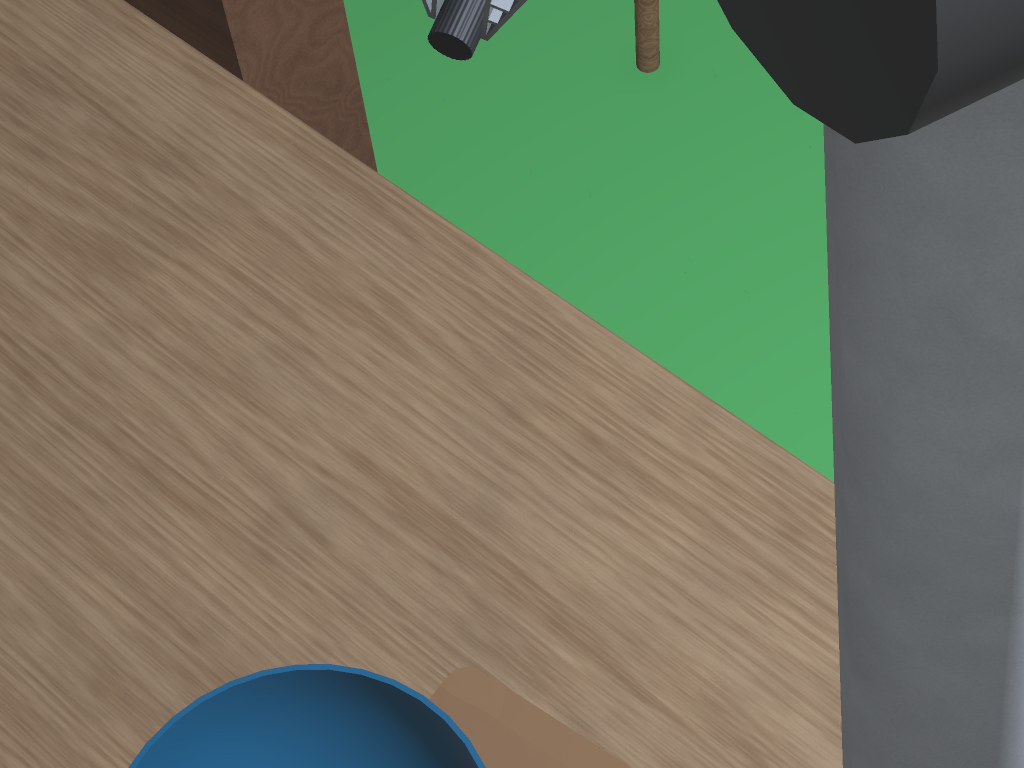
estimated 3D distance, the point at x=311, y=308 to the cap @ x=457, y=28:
39 centimeters
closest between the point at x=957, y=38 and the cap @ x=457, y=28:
the point at x=957, y=38
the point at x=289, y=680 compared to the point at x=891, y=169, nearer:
the point at x=891, y=169
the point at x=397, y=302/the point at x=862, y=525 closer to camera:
the point at x=862, y=525
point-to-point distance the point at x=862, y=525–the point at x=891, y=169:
14 centimeters
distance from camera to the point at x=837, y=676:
106 centimeters
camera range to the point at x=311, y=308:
121 centimeters
